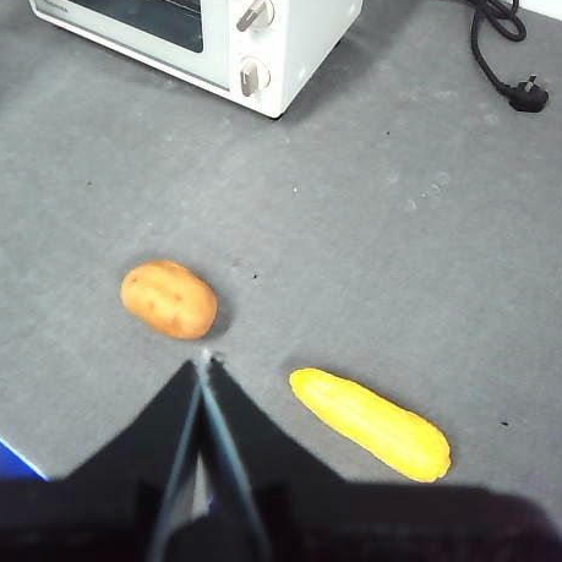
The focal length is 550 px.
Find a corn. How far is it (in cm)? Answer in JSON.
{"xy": [404, 440], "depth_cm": 42.2}
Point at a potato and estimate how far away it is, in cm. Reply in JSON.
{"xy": [162, 292], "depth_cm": 47.9}
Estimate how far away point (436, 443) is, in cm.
42.2
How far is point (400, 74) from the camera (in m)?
0.668
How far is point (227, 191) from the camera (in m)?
0.594
